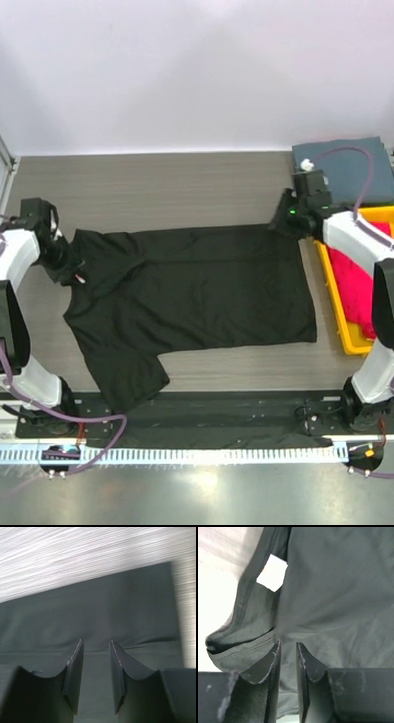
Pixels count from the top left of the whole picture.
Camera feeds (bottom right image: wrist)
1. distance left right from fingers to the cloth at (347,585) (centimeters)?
Right by 6.8 centimeters.
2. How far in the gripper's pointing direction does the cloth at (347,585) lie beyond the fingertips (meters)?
About 0.076 meters.
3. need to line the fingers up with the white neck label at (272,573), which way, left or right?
Left.
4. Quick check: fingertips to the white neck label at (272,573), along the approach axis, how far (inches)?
About 2.2 inches.
